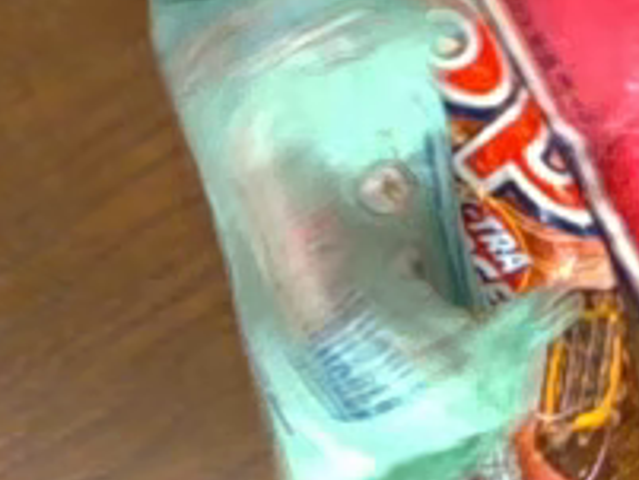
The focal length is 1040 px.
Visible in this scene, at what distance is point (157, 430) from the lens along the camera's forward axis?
23.2 centimetres

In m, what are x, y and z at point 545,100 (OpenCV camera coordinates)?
(0.042, -0.026, 0.193)

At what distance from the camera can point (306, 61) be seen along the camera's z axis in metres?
0.183

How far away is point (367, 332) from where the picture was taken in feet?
0.581

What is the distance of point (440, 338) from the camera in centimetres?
17.4

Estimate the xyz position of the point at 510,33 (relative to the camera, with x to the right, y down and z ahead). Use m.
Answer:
(0.035, -0.039, 0.192)

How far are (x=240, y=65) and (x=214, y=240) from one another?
5.7 centimetres

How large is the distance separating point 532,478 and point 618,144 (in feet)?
0.233

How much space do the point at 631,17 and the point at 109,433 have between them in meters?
0.140

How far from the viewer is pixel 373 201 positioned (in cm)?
17.6

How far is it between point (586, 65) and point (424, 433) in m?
0.072

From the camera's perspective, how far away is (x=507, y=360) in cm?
17.3

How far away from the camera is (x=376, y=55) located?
0.184m

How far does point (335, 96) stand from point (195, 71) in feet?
0.093

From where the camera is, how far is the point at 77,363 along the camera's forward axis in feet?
0.753

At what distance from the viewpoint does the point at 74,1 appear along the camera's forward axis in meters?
0.226

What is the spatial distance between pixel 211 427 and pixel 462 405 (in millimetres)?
77

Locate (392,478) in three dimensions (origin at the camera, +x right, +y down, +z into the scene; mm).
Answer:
(13, 42, 188)
